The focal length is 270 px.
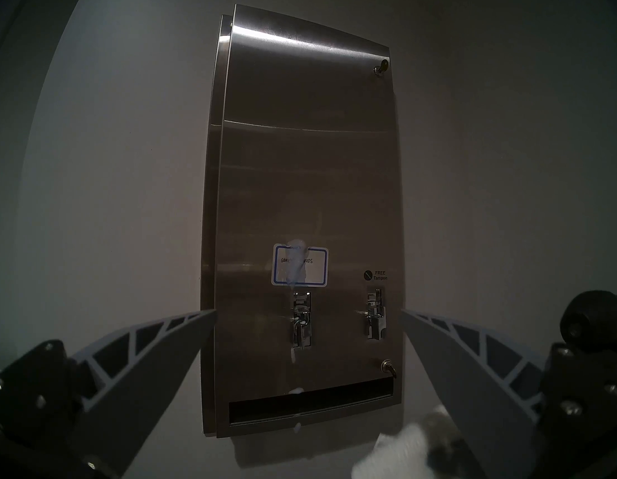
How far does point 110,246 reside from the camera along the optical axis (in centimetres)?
36.5

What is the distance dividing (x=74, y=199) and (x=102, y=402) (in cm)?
43.4

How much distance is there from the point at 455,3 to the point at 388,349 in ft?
2.955

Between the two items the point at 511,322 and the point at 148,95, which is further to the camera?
the point at 511,322

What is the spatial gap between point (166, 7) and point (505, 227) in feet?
2.693

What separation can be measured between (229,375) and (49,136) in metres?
0.461

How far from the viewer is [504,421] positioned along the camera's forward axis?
5.5 centimetres

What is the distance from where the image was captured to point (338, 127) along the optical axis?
445 millimetres

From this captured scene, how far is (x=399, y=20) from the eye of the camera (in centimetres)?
60.7

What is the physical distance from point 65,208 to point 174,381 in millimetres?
424

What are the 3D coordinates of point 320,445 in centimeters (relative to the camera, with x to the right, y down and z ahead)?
(2.1, 36.5, 44.1)

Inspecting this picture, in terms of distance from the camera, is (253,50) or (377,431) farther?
(377,431)

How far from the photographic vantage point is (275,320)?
0.378m

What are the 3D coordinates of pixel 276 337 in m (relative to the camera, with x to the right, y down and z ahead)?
(-0.045, 0.138, 0.376)

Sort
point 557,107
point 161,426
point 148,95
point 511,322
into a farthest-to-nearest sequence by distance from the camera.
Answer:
point 511,322
point 557,107
point 148,95
point 161,426

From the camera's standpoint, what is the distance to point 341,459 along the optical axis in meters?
0.452

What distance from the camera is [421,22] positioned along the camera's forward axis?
2.087 ft

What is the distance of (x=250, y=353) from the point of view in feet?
1.189

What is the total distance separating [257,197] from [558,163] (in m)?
0.579

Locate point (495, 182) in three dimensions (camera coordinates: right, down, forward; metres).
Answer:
(0.425, -0.131, 0.576)

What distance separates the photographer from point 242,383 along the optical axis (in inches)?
13.98

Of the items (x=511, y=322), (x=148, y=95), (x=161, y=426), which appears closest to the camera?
(x=161, y=426)

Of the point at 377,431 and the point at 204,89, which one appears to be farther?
the point at 377,431
